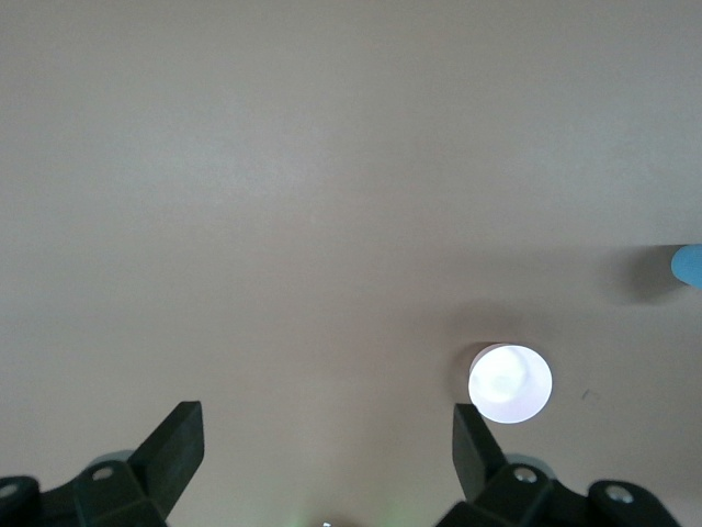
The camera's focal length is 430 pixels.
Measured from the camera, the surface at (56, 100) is 24.0 inches away.
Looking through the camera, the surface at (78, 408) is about 26.7 inches away.
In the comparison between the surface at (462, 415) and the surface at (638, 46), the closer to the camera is the surface at (462, 415).
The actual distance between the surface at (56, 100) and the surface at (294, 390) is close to 21.6 inches.
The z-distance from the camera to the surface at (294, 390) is 25.9 inches.
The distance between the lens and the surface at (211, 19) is 23.0 inches.
